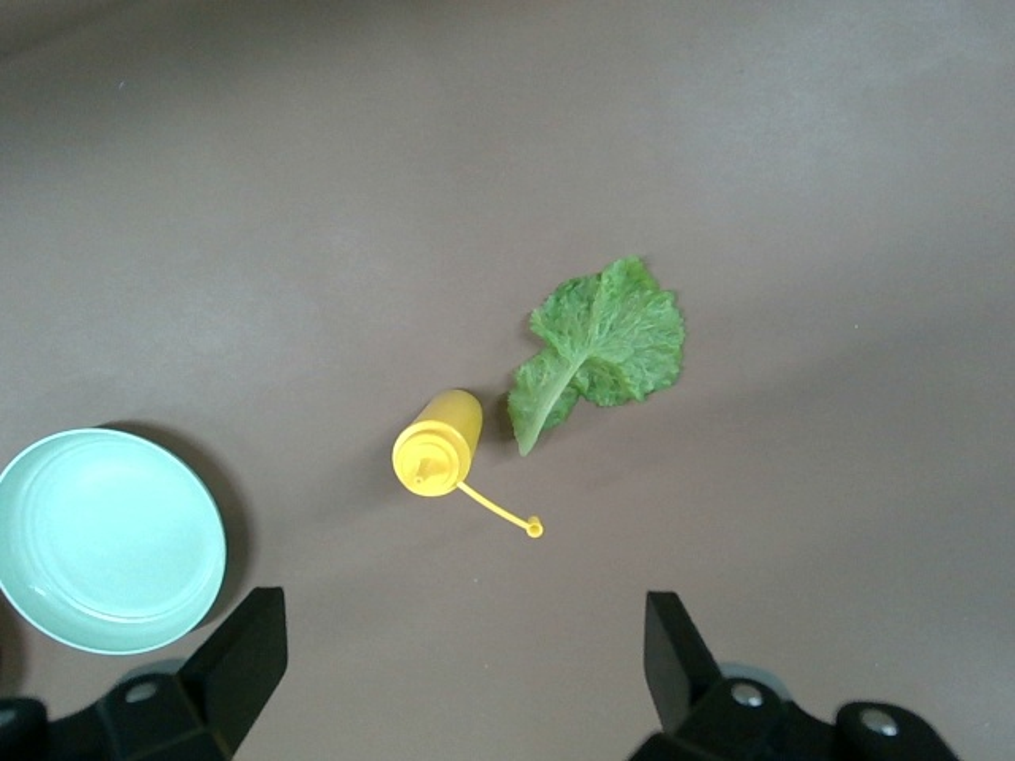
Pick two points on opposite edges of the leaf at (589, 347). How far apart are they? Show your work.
Real size ~ 14.2 cm
Edges: (513, 382), (676, 308)
Apparent size = sqrt((676 - 513)**2 + (382 - 308)**2) = 179 px
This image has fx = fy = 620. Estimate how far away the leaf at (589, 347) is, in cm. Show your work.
Distance = focal length * real size / apparent size = 620 * 14.2 / 179 = 49.2 cm
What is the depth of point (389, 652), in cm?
54.4
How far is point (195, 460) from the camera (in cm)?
51.7
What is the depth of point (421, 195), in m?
0.48
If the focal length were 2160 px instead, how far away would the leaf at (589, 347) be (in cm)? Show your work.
Distance = focal length * real size / apparent size = 2160 * 14.2 / 179 = 171.4 cm
